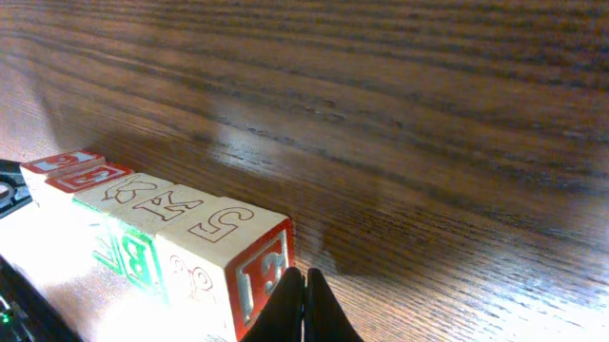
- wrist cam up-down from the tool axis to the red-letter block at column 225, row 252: Up: 0.6 in
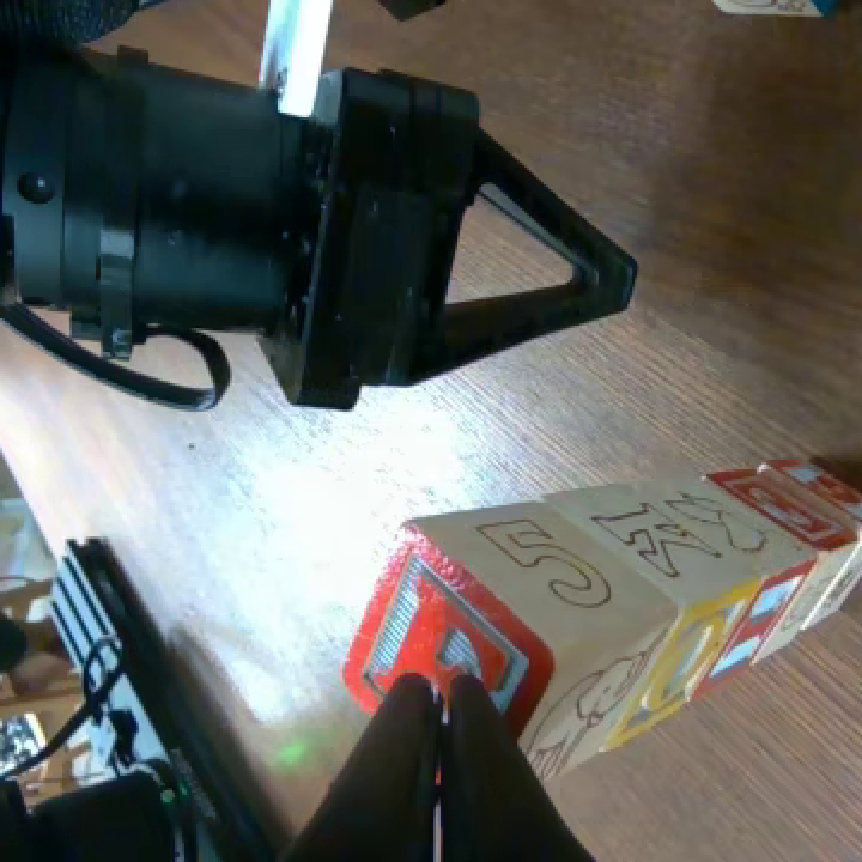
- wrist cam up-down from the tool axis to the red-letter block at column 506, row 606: Up: 0.4 in
